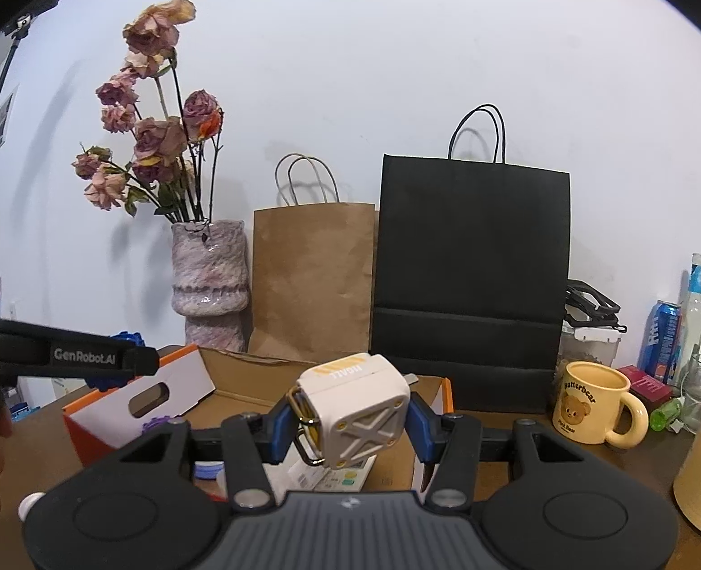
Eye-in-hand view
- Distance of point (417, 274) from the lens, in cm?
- 41.7 centimetres
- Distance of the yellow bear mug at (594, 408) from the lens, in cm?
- 29.4 centimetres
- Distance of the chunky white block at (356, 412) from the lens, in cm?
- 11.3 centimetres
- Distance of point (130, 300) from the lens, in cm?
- 68.3 centimetres
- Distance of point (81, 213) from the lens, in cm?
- 70.1 centimetres
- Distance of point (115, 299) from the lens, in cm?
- 69.9 centimetres
